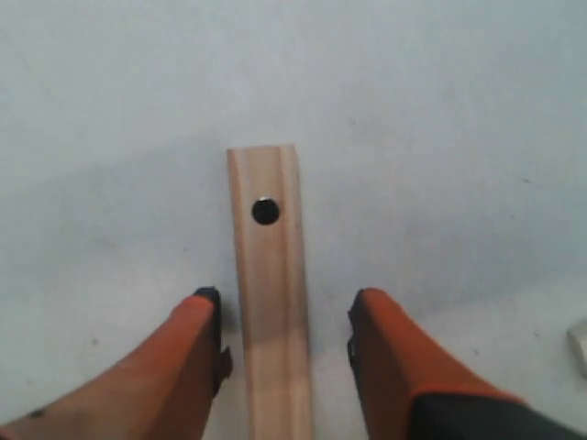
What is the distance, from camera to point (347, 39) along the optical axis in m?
0.12

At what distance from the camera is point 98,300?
130 mm

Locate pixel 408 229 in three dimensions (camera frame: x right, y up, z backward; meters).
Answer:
(0.033, -0.008, -0.128)

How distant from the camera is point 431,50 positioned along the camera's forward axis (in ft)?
0.39

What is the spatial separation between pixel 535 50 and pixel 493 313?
0.07 metres

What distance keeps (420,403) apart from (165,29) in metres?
0.10

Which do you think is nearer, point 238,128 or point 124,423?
point 124,423

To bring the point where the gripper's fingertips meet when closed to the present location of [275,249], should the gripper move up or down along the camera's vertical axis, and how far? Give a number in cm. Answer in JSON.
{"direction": "up", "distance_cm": 1.9}

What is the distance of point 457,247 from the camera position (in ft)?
0.42

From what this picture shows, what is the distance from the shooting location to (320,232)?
5.02 inches

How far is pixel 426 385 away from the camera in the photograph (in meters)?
0.08

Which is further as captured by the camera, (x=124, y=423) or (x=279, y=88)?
(x=279, y=88)

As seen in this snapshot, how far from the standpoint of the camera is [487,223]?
0.420 feet

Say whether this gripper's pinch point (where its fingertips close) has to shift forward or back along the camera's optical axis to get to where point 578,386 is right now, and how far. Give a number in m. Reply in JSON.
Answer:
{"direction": "forward", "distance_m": 0.019}

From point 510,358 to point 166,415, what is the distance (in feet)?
0.36

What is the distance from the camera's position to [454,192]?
4.96 inches

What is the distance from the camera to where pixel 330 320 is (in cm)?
13.3

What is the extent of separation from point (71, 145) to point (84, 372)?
6.7 cm

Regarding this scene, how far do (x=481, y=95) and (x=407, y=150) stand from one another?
0.078 feet

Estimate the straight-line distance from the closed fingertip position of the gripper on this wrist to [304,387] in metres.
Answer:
0.02

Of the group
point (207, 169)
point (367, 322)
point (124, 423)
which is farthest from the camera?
point (207, 169)

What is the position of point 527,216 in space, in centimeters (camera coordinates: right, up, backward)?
(6.6, -0.5, -12.8)

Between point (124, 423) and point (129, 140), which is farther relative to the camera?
point (129, 140)

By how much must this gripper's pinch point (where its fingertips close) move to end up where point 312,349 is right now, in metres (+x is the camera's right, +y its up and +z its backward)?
(0.007, -0.013, -0.015)

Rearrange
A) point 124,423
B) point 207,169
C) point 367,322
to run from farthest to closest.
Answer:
1. point 207,169
2. point 367,322
3. point 124,423

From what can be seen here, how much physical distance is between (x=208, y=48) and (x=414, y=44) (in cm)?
5.3

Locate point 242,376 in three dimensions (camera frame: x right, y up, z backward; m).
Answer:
(-0.015, -0.052, -0.135)
